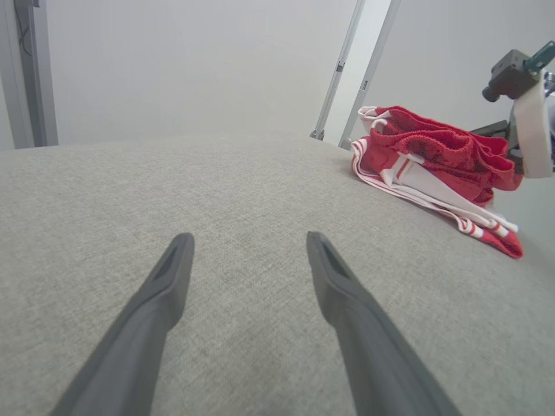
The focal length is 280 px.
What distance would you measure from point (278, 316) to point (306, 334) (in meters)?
0.01

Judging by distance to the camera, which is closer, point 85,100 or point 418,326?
point 418,326

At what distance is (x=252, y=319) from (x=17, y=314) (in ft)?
0.29

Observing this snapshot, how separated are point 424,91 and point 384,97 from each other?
12.9 centimetres

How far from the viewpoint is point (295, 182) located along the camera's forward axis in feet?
0.90

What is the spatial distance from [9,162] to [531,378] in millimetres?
353

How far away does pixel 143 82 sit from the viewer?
1.808ft

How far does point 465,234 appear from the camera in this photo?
27.7 cm

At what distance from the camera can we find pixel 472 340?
15.8 cm

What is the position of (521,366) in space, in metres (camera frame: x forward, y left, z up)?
(0.156, -0.128, -0.084)

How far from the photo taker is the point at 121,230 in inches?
5.86

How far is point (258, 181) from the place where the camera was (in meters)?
0.25

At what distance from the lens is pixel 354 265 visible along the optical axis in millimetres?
180

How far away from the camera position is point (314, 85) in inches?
40.09

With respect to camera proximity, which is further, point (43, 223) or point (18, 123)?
point (18, 123)

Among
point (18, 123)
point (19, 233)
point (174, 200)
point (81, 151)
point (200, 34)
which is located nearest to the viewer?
point (19, 233)

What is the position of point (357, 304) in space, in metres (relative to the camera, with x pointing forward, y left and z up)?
(0.074, -0.020, -0.024)

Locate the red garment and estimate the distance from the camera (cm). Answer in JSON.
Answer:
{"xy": [429, 151], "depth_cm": 29.7}
